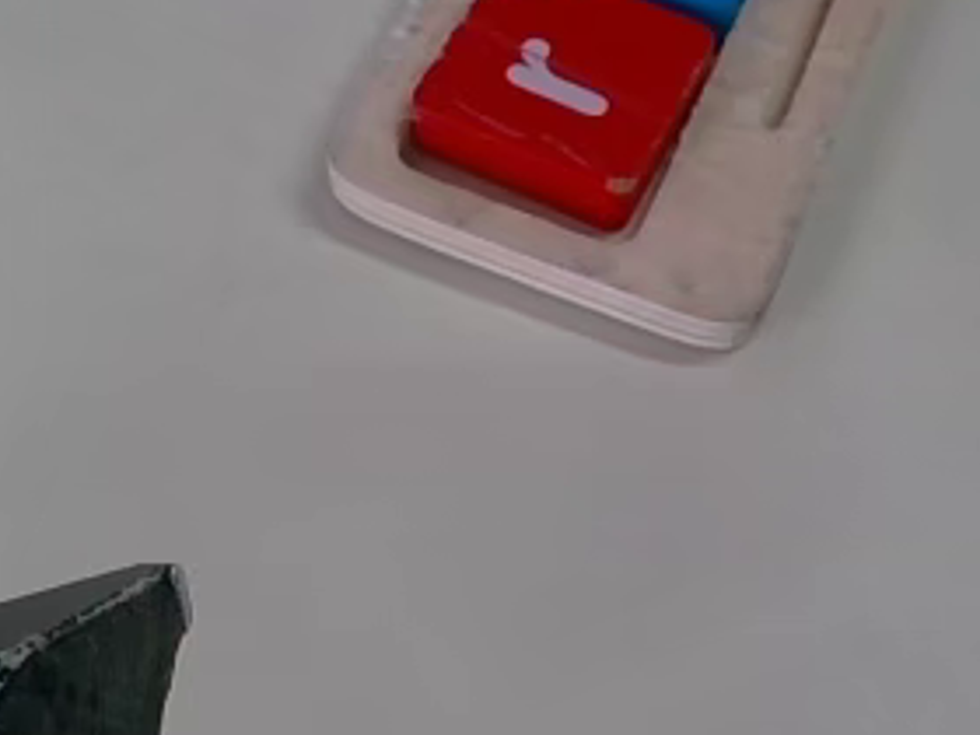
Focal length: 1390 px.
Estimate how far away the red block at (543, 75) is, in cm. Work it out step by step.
Real size ≈ 3.0 cm
Opposite edges: (458, 33), (674, 141)
Size in the image = √((674 - 458)² + (141 - 33)²) = 241 px
Depth = focal length · real size / size in the image = 1390 · 3.0 / 241 = 17.3 cm
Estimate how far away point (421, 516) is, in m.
0.154
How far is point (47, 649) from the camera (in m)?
0.078
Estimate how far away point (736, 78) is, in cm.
17.7
